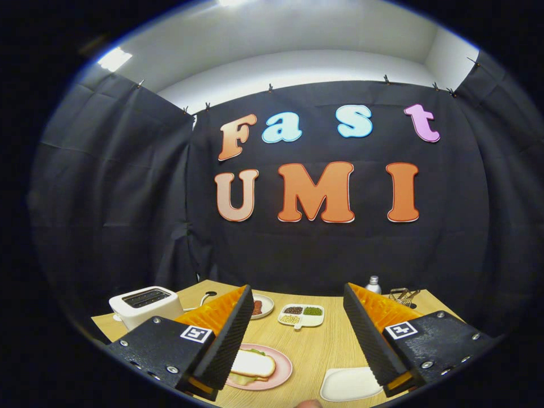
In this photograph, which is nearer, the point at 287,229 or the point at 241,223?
the point at 287,229

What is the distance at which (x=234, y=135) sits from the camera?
3.804 ft

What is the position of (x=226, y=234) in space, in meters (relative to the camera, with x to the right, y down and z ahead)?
(-0.273, 0.208, 1.078)

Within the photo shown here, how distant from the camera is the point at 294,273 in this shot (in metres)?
0.865

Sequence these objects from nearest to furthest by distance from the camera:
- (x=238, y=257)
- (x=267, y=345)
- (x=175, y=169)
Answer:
(x=267, y=345), (x=238, y=257), (x=175, y=169)

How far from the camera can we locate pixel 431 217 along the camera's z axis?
0.633 metres

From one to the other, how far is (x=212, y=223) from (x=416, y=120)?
4.700 ft

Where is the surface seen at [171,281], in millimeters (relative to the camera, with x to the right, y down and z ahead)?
(-691, 567, 1005)

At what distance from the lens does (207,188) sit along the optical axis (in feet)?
3.916

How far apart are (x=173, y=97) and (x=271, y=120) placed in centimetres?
181.6

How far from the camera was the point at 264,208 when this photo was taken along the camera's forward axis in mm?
979

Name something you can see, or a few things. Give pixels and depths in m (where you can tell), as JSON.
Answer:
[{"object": "wire utensil", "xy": [403, 294]}, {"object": "wooden table", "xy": [321, 345], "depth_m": 0.353}, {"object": "white tray", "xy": [349, 383]}, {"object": "white toaster", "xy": [145, 306]}, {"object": "metal bottle", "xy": [373, 284], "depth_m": 0.458}, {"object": "pink plate", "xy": [282, 371]}]

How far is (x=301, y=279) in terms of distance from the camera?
0.846m

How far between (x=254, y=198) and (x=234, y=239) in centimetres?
30.0

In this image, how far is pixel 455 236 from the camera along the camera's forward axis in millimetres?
559

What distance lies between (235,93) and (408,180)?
1.550m

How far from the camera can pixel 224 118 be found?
124.8cm

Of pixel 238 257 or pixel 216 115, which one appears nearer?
pixel 238 257
